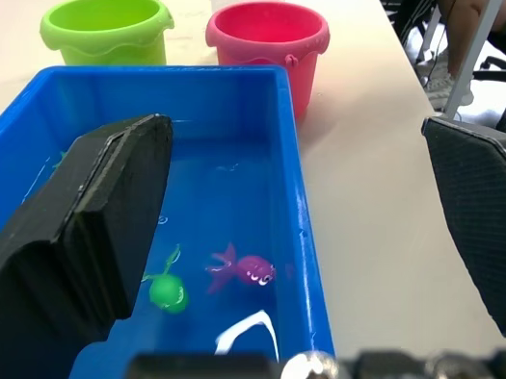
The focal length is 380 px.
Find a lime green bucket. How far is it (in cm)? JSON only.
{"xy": [70, 32], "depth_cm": 31.7}
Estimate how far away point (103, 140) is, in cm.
7.1
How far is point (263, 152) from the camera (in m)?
0.311
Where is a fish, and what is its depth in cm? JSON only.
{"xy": [253, 270], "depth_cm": 22.1}
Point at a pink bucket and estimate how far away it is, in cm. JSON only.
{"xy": [280, 33], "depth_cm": 38.5}
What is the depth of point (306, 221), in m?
0.181
